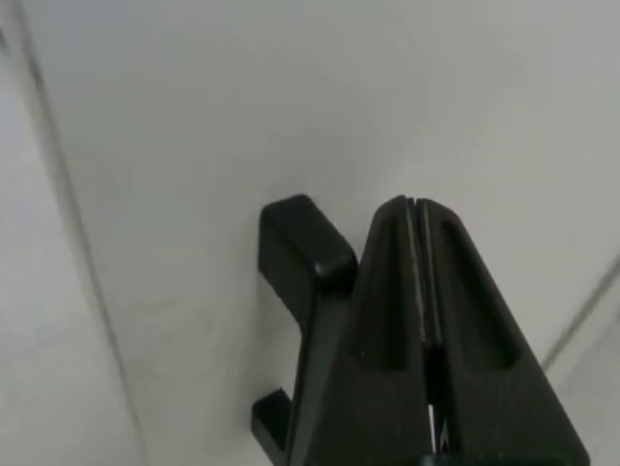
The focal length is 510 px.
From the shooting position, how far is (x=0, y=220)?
1.06 metres

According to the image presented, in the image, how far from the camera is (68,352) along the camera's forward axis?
0.85 metres

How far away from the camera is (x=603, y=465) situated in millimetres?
787

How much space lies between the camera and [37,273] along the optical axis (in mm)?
969

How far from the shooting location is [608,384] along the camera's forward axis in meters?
0.91

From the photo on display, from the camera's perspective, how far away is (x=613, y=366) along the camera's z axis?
0.94m

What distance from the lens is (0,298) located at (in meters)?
0.92

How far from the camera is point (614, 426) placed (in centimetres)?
83.9
